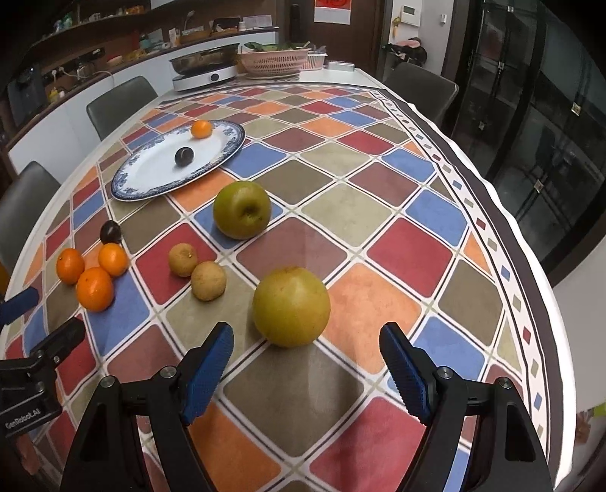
Find the true width of the yellow-green fruit at (291,301).
(A) 0.023 meters (B) 0.045 meters (C) 0.012 meters (D) 0.006 meters
B
Looking at this photo, is the green apple at (242,205) or the yellow-green fruit at (291,301) farther from where the picture was taken?
(A) the green apple (B) the yellow-green fruit
A
